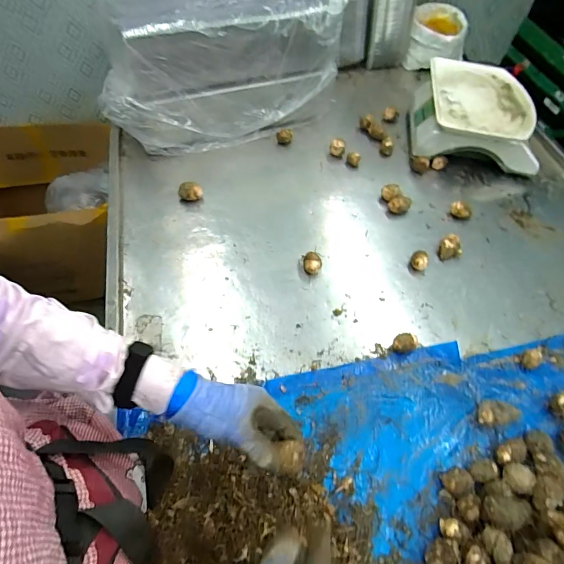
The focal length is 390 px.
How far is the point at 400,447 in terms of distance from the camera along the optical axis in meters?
0.575

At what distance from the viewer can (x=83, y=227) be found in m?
1.160

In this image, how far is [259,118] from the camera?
2.935 ft

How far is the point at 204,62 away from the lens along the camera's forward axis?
76.0 centimetres

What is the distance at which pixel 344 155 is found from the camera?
35.74 inches

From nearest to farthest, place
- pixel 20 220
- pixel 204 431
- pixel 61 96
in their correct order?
pixel 204 431 < pixel 20 220 < pixel 61 96

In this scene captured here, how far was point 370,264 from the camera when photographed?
763 millimetres

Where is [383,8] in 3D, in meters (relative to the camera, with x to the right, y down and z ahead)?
(0.261, -0.705, 1.005)

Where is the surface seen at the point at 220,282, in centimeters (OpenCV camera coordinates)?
(-11.2, 0.2, 72.0)

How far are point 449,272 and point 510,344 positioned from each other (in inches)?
6.78

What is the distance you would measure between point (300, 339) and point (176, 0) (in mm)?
666

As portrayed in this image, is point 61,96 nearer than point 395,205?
No

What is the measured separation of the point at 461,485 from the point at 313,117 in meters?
0.833

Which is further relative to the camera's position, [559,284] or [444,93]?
[444,93]

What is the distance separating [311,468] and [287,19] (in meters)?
0.799

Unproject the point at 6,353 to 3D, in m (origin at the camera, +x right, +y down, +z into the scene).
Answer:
(-0.256, 0.066, 0.364)

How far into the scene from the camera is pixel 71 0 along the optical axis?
3.543 ft

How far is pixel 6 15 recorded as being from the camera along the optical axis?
1.091m

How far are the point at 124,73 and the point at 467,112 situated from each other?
73.3 centimetres

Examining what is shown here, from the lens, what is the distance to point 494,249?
0.813 meters

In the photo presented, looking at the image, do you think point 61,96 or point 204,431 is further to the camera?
point 61,96

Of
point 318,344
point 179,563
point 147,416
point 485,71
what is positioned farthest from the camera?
point 485,71

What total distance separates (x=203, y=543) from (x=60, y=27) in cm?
136.2
